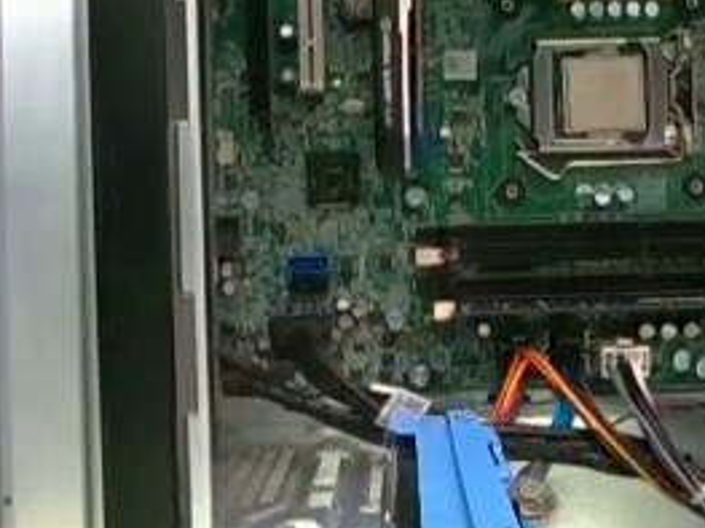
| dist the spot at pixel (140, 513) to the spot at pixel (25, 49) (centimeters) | 24.4 |
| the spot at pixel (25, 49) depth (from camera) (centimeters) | 44.6 |
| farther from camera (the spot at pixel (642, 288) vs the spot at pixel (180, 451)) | spot at pixel (642, 288) |
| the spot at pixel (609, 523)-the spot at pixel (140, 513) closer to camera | spot at pixel (140, 513) |
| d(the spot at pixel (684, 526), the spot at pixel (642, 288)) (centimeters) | 11.0 |
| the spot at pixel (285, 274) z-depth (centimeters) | 42.4 |
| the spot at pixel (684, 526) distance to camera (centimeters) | 44.6 |
